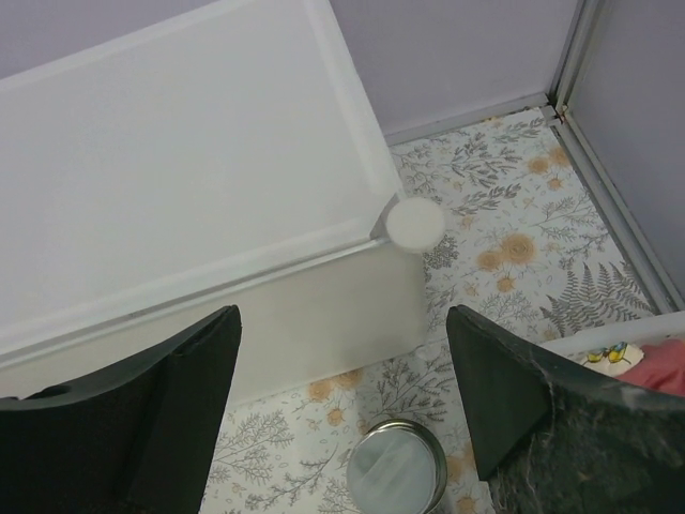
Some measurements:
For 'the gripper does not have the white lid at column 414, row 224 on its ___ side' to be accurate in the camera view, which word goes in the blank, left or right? left
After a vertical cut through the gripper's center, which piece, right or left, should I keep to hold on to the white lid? right
